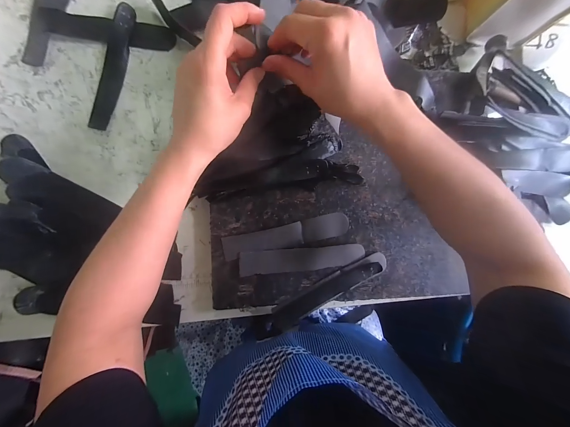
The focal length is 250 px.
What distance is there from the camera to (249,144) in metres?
0.31

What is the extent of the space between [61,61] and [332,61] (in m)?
0.39

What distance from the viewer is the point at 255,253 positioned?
0.35 meters

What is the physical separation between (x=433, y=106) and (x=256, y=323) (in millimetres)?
469

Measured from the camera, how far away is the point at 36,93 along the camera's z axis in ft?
1.12

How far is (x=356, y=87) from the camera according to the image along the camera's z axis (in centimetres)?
22.0

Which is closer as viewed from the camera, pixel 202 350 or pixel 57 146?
pixel 57 146

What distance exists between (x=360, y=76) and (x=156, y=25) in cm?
32.8

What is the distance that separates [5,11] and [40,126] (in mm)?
158

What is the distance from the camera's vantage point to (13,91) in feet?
1.11

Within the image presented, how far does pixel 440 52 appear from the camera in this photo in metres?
0.41

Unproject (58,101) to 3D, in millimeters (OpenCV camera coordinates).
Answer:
(-317, -157, 343)

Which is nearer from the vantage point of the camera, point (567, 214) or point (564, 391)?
point (564, 391)

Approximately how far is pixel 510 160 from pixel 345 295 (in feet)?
1.05

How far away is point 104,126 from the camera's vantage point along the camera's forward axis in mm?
352

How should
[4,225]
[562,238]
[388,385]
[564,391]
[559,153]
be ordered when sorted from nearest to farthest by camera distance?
[564,391] < [388,385] < [4,225] < [559,153] < [562,238]

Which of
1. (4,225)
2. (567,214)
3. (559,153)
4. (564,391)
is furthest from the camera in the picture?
(567,214)

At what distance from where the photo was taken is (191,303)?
37.5 cm

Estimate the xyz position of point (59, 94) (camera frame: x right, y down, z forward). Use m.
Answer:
(-0.316, -0.166, 0.343)

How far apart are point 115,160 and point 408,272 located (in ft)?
1.55

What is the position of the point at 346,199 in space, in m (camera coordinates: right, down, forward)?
(0.095, -0.021, 0.378)

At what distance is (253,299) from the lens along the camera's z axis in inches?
14.31
